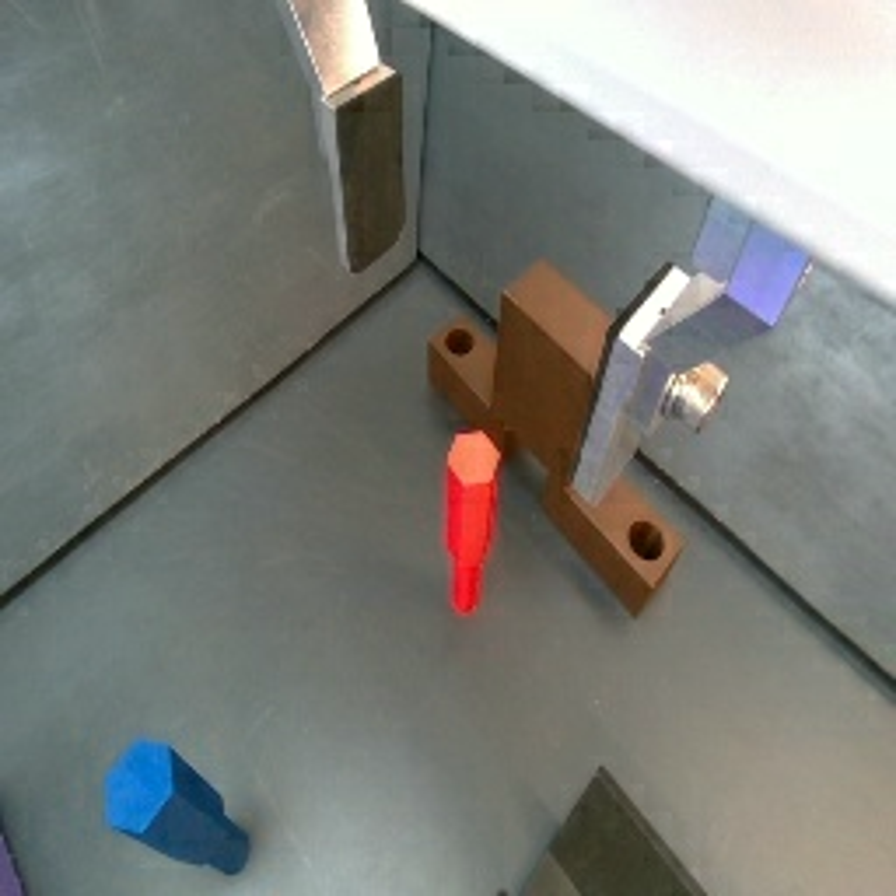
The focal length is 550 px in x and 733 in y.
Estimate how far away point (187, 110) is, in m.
0.341
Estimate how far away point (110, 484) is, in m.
0.328
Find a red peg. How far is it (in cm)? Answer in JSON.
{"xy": [474, 463], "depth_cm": 23.1}
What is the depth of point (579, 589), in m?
0.315
